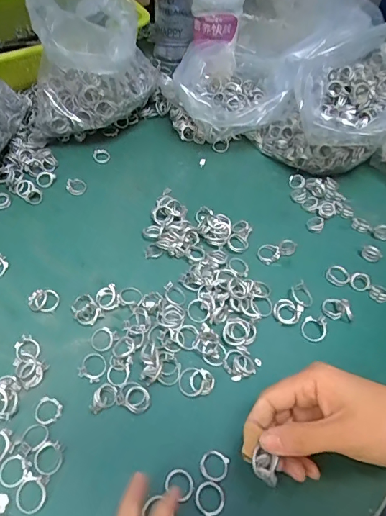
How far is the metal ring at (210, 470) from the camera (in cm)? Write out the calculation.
Edges: (214, 450), (214, 482)
Physical size ~ 2.4 cm
Apparent size = 482 - 450 = 32 px
Focal length ~ 420 px
Distance from the camera = focal length * physical size / apparent size = 420 * 2.4 / 32 = 31.5 cm
